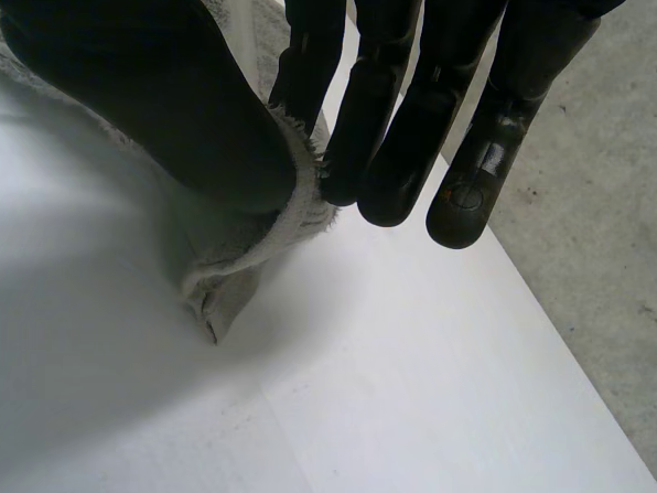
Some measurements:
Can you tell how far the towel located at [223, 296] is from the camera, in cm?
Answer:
Somewhere near 18cm.
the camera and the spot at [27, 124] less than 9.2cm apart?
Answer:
no
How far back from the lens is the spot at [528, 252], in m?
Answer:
It's 0.62m away.
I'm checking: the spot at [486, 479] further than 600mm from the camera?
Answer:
no
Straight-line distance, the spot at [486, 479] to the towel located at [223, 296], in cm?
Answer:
Close to 20cm.
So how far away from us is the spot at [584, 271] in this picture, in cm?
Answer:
It's 59cm away.
